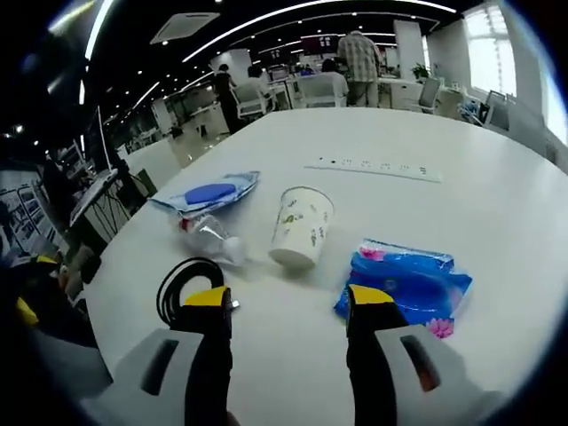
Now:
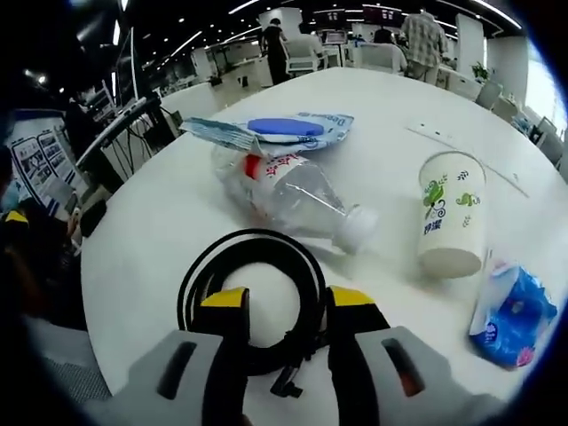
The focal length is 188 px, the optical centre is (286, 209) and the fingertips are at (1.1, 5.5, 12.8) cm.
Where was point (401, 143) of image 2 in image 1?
[296, 181]
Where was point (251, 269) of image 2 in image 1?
[193, 280]
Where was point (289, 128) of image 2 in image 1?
[210, 193]
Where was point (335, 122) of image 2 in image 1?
[246, 178]
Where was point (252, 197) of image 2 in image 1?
[190, 240]
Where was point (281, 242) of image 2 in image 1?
[205, 263]
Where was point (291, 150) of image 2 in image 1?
[201, 212]
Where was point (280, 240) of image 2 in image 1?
[204, 262]
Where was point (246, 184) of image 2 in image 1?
[187, 233]
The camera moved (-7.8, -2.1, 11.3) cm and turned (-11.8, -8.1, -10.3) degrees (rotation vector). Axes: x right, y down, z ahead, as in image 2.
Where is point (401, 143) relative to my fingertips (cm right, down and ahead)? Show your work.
Match in image 1: (296, 181)
Lens distortion: too large to triangulate
Depth by eye ≈ 20.8 cm
Right of the camera ≈ 15.5 cm
Down from the camera ≈ -9.0 cm
Offset = (right, down, depth) − fingertips = (15.5, -9.0, 20.8) − (1.1, 5.5, 12.8) = (14.4, -14.5, 8.0) cm
Between the fingers? no
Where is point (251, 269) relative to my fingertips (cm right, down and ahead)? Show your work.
Match in image 1: (193, 280)
Lens distortion: too large to triangulate
Depth by eye ≈ 13.5 cm
Right of the camera ≈ -2.7 cm
Down from the camera ≈ 4.5 cm
Offset = (right, down, depth) − fingertips = (-2.7, 4.5, 13.5) − (1.1, 5.5, 12.8) = (-3.8, -1.0, 0.7) cm
Between the fingers? maybe
